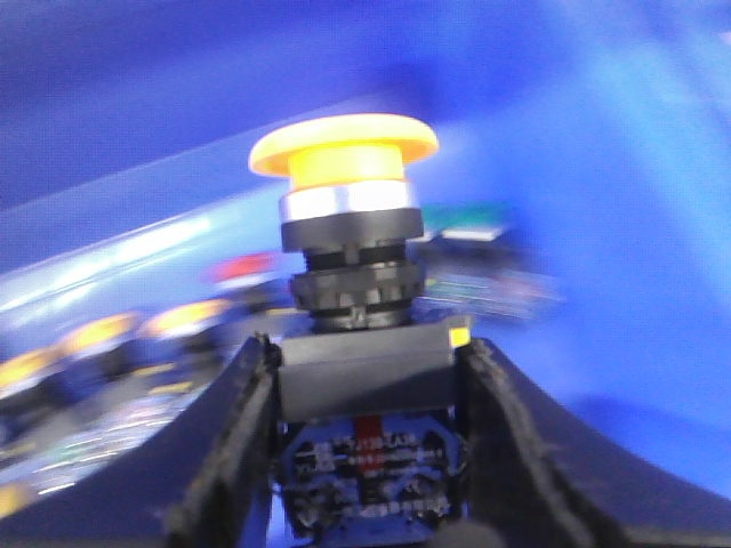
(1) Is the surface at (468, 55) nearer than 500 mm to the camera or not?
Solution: Yes.
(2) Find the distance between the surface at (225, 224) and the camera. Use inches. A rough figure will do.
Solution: Roughly 15 in.
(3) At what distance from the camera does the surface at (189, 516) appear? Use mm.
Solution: Estimated at 59 mm.
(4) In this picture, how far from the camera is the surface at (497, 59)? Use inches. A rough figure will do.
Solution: Close to 12 in.
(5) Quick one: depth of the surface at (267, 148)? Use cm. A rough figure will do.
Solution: It's 10 cm away.
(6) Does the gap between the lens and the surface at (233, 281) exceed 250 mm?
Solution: Yes.
